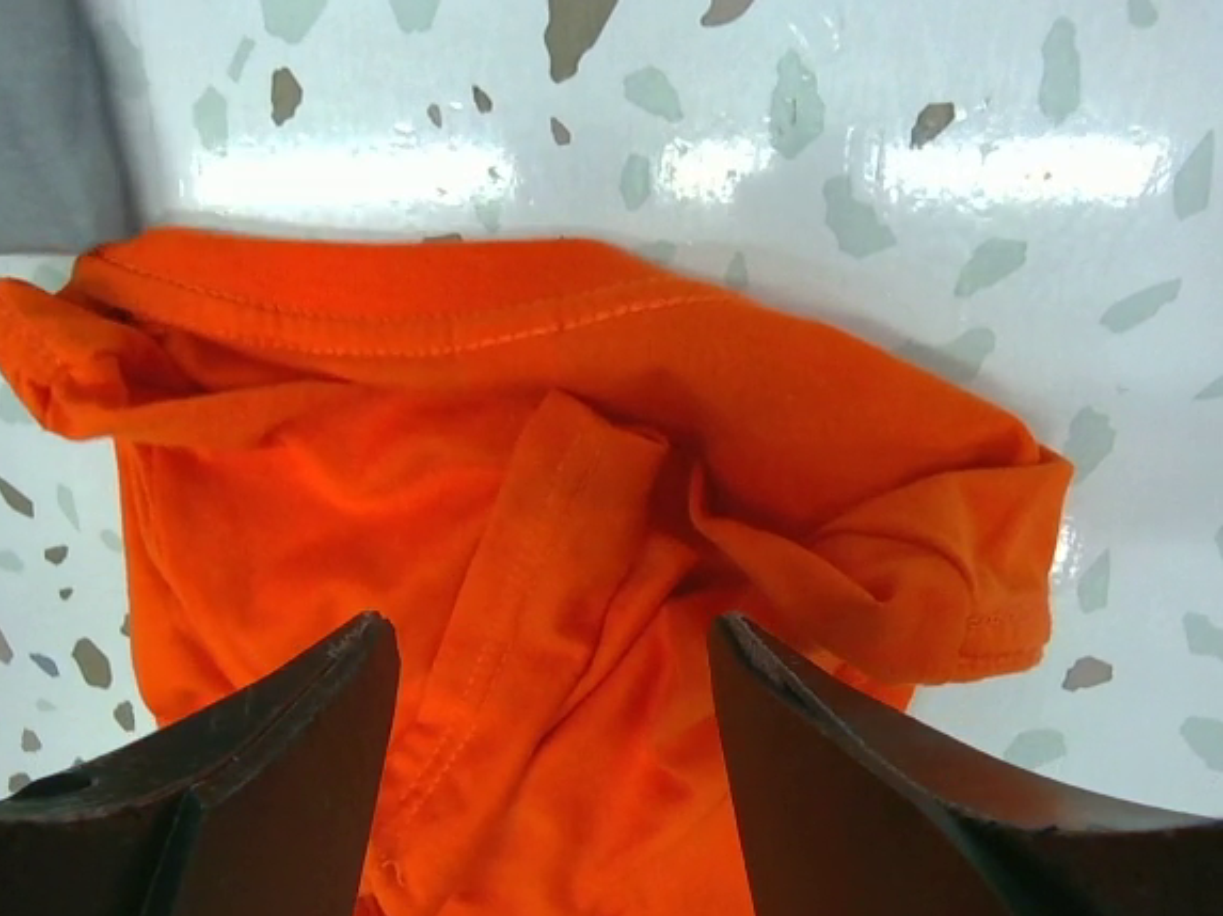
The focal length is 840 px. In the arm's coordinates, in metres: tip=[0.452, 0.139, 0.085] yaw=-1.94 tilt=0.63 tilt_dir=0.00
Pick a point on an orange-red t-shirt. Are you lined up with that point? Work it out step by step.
Orange-red t-shirt: pixel (551, 453)
Spot straight below the gripper: (605, 543)
Gap right in the picture ≈ -0.012 m
Gap up in the picture ≈ 0.021 m
Picture right, in the arm's axes = (cos(yaw), sin(yaw)) = (cos(-1.94), sin(-1.94)) = (-0.361, -0.933)
Picture up, in the arm's axes = (-sin(yaw), cos(yaw)) = (0.933, -0.361)
Move = gap right × picture right + gap up × picture up = -0.012 × (-0.361, -0.933) + 0.021 × (0.933, -0.361) = (0.024, 0.004) m
Target = tip + move = (0.452, 0.139) + (0.024, 0.004) = (0.476, 0.143) m
Distance to move = √(0.024² + 0.004²) = 0.024 m
Lined up (within 0.02 m)? 0.024 ≥ 0.02, so no
